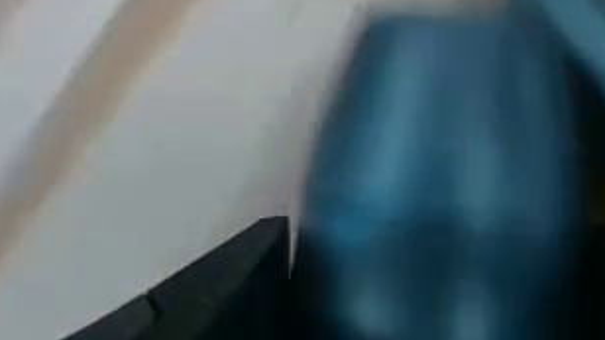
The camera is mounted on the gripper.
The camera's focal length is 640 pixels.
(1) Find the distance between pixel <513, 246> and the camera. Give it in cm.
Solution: Roughly 8.4 centimeters.
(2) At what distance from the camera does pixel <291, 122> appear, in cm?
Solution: Looks like 13.2 centimeters.
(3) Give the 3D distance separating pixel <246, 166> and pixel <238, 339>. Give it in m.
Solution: That's roughly 0.054 meters.
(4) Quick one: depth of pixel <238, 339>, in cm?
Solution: Roughly 8.1 centimeters.
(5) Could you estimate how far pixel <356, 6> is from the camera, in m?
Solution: I'd say 0.137 meters.
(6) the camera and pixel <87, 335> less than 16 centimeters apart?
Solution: Yes.
